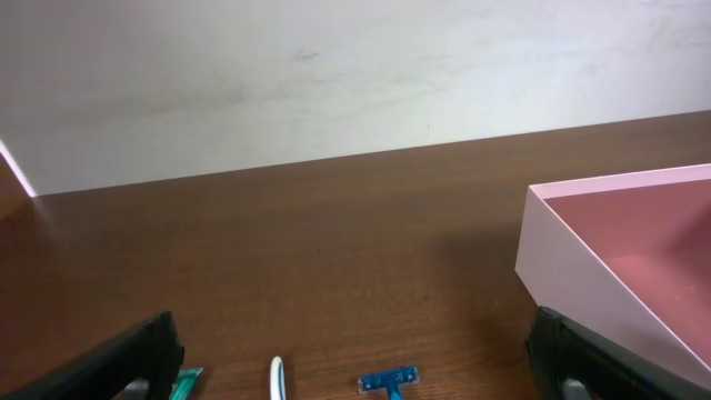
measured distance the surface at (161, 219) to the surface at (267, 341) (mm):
300
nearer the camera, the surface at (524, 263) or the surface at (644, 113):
surface at (524, 263)
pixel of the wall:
(332, 77)
